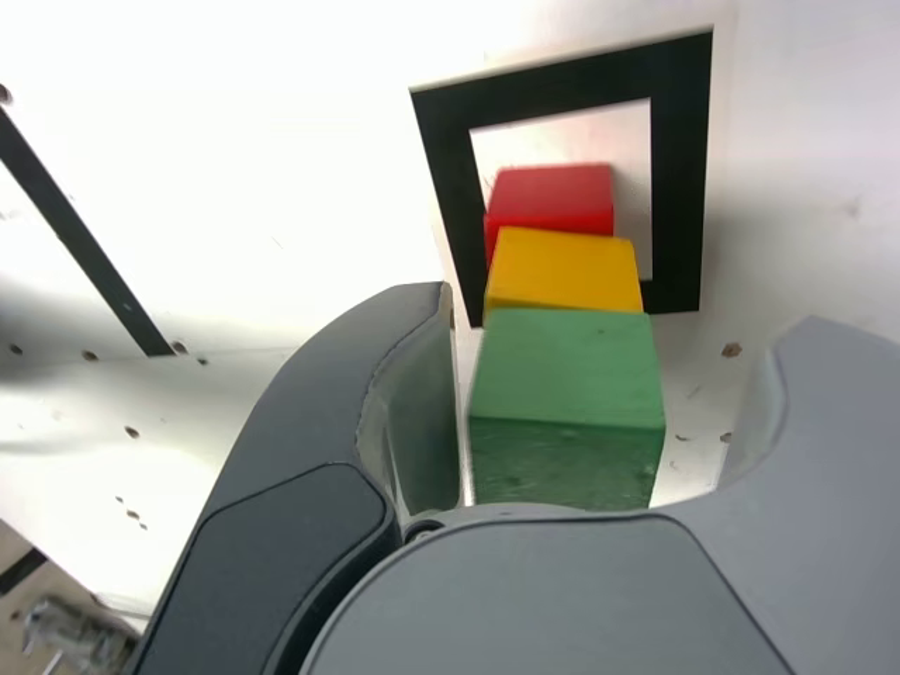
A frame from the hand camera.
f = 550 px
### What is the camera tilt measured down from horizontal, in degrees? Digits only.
49

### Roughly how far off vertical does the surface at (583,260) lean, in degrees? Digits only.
0

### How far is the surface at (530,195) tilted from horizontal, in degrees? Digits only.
89

